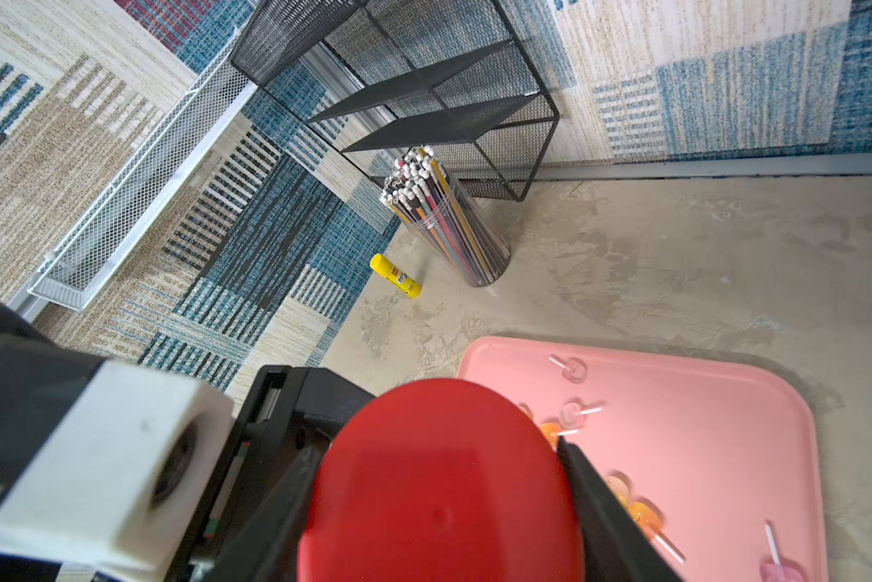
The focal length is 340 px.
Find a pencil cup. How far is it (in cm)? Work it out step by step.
Location: (452, 225)
Endpoints: (443, 256), (482, 216)
Size in pixels = sqrt((482 - 443)^2 + (256 - 216)^2) = 56 px
Actual size ≈ 7.0 cm
Distance = focal length * actual size / size in pixels = 340 * 7.0 / 56 = 42.5 cm
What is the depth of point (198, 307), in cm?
58.0
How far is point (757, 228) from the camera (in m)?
0.316
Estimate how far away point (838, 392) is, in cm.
23.9
